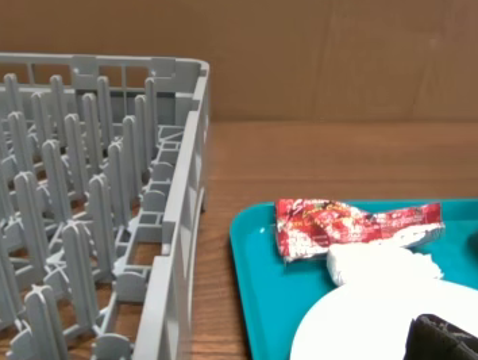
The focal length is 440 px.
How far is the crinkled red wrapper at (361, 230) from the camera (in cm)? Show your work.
Real size ~ 13.1 cm
Opposite edges: (277, 230), (442, 230)
Size in the image = 442 - 277 = 165 px
Depth = focal length * real size / size in the image = 440 * 13.1 / 165 = 34.9 cm
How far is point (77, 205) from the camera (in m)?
0.424
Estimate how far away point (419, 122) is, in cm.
62.0
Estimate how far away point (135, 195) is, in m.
0.422
